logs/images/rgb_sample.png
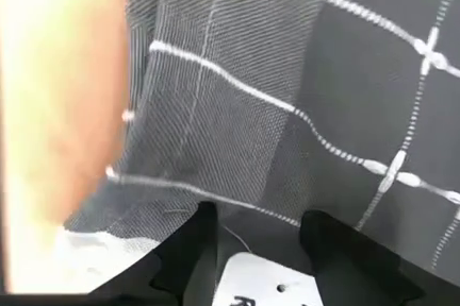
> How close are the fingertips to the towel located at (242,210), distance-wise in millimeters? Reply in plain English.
About 10 millimetres straight-line.
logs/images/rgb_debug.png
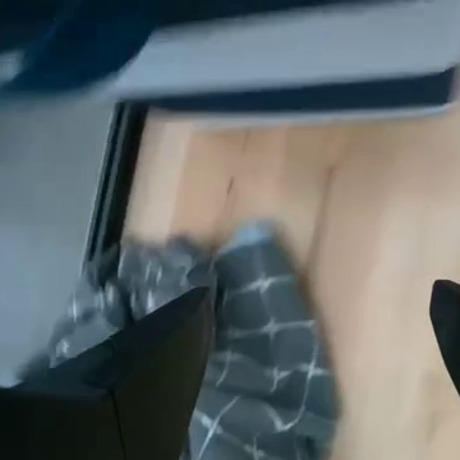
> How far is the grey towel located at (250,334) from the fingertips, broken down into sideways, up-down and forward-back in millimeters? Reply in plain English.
The fingertips need to go 36 millimetres left, 117 millimetres down and 163 millimetres forward.
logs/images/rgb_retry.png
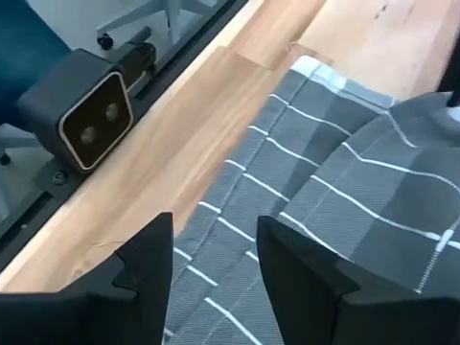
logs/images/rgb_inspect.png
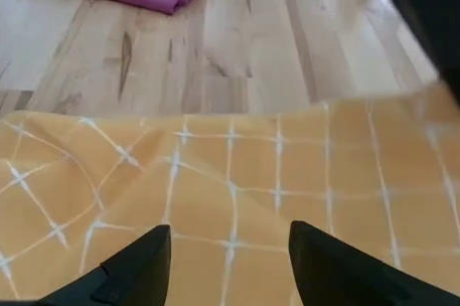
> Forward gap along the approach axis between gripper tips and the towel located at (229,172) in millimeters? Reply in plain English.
Approx. 107 millimetres.
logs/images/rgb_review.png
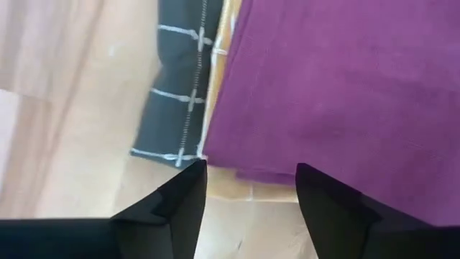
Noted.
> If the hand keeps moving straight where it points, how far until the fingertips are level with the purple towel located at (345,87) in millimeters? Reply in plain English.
About 45 millimetres along the axis.
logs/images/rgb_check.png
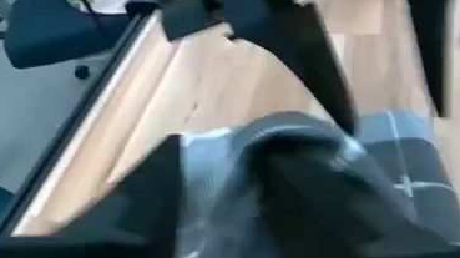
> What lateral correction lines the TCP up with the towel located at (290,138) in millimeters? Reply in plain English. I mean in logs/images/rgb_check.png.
16 millimetres right, roughly.
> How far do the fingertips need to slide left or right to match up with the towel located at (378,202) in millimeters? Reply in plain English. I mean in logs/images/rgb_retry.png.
I'd say 93 millimetres right.
